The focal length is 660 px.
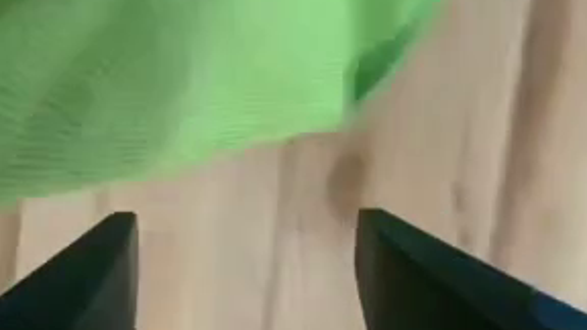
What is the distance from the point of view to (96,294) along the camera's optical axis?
0.240 feet

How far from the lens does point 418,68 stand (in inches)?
11.65

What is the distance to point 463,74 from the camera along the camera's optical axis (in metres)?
0.295

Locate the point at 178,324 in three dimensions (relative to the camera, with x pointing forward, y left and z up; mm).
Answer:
(323, 57, -78)

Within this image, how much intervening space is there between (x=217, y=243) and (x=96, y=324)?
0.242 meters

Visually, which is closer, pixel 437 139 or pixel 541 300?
pixel 541 300

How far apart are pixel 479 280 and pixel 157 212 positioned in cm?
24.7

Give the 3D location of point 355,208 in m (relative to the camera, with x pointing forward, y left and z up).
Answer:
(0.307, -0.026, -0.019)

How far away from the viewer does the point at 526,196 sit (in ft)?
0.986

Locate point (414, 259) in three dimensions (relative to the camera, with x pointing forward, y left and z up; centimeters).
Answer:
(8.9, -1.5, -1.2)

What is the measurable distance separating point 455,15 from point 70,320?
0.841 feet

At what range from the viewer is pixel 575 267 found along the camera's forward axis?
304 mm

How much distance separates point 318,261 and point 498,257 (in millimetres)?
77

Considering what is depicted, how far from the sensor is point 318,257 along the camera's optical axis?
312mm

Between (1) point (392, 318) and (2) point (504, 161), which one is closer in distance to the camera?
(1) point (392, 318)

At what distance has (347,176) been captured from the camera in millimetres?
305

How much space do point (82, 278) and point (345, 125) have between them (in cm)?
23.2

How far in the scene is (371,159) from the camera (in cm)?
30.3

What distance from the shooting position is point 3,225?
32.7 centimetres

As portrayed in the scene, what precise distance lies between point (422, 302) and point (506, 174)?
22.7 cm
